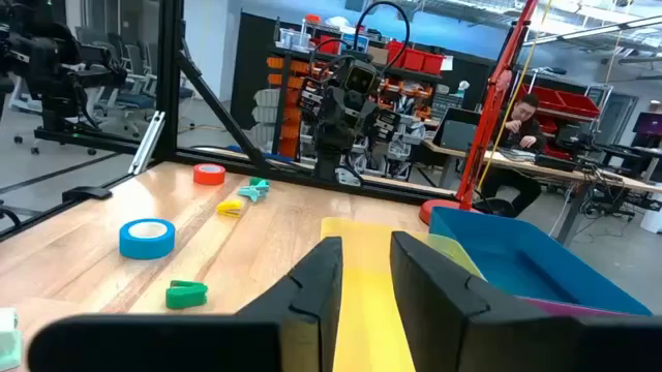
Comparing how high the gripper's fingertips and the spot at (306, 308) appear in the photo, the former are higher.
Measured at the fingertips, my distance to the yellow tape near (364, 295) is 31.6 centimetres.
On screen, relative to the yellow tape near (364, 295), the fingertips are higher.
